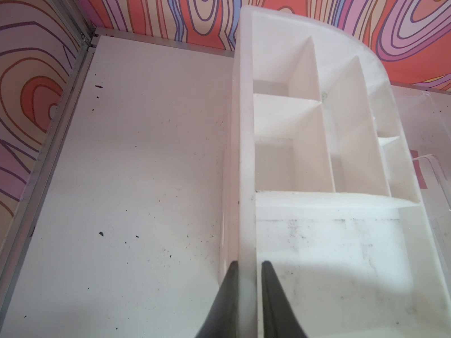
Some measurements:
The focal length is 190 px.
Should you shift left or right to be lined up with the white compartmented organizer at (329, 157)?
Right.
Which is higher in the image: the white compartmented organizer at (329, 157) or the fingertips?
The white compartmented organizer at (329, 157).
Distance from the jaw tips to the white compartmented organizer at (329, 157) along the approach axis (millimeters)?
~68 mm.
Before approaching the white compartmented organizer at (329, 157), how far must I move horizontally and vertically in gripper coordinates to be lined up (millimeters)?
Right 59 mm, up 29 mm.
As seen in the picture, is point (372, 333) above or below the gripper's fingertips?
Below.
